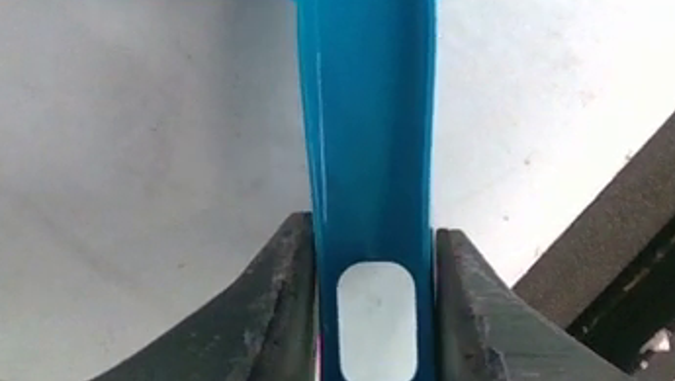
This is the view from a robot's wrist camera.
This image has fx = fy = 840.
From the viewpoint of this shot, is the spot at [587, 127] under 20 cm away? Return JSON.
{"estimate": true}
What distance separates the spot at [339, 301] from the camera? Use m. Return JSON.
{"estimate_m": 0.136}
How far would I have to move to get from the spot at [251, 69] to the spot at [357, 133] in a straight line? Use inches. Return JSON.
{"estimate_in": 1.2}
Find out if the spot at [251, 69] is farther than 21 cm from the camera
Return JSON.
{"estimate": false}
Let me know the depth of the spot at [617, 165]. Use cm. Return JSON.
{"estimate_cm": 15.6}
